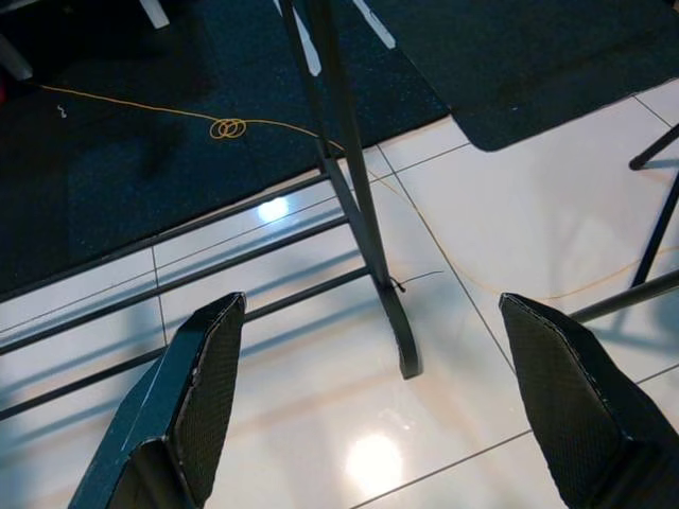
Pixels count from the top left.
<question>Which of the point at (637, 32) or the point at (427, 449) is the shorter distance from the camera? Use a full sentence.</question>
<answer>Between the point at (637, 32) and the point at (427, 449), the one more in the foreground is the point at (427, 449).</answer>
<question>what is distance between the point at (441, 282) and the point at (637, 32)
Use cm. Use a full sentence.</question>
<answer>Measured in 3D, the distance from the point at (441, 282) to the point at (637, 32) is 81.1 centimetres.</answer>
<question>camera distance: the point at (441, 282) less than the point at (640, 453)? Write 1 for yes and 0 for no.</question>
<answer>0</answer>
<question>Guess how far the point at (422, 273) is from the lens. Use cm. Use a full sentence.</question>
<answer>The depth of the point at (422, 273) is 78.1 centimetres.</answer>
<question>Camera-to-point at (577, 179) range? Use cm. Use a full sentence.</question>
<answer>The camera is separated from the point at (577, 179) by 83.6 centimetres.</answer>
